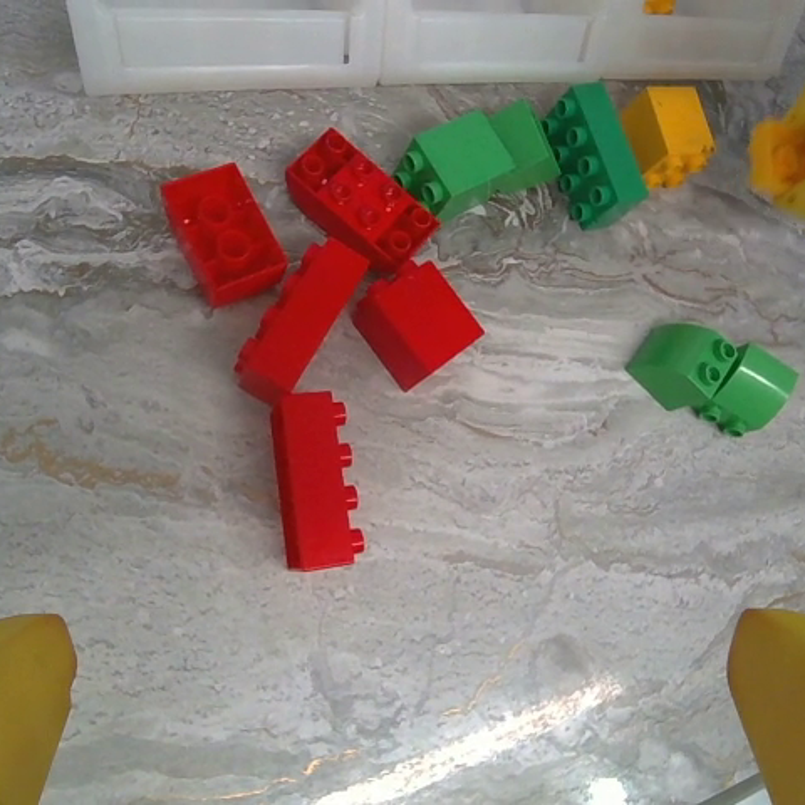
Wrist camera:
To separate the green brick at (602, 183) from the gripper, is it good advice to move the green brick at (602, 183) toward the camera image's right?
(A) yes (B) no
(A) yes
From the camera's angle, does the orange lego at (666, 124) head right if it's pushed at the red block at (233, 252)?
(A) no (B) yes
(A) no
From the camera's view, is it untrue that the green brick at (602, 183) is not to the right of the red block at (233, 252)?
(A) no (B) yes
(B) yes
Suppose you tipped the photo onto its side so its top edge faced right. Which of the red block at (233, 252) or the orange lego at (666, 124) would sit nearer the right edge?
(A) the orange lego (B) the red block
(A) the orange lego
